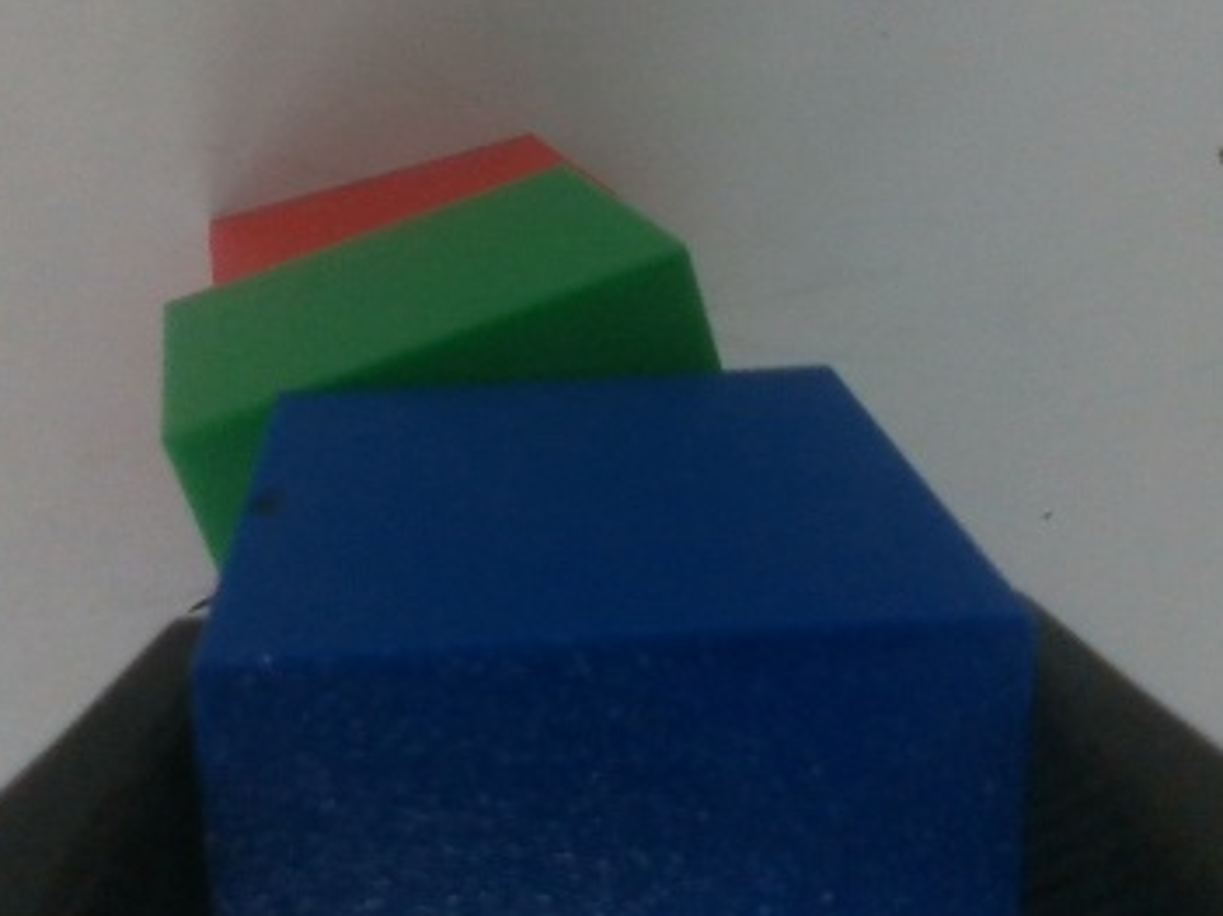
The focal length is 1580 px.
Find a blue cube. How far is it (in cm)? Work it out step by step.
Pixel: (614, 656)
Edges: (196, 661), (1029, 661)
Apparent size = 1029 - 196 = 833 px
Actual size ≈ 5.3 cm
Depth = focal length * actual size / apparent size = 1580 * 5.3 / 833 = 10.1 cm
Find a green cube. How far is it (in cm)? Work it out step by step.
Pixel: (531, 287)
Edges: (165, 444), (678, 243)
Apparent size = sqrt((678 - 165)^2 + (444 - 243)^2) = 551 px
Actual size ≈ 5.2 cm
Depth = focal length * actual size / apparent size = 1580 * 5.2 / 551 = 14.9 cm
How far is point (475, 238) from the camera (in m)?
0.174
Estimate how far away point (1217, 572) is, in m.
0.285
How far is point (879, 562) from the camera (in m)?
0.115
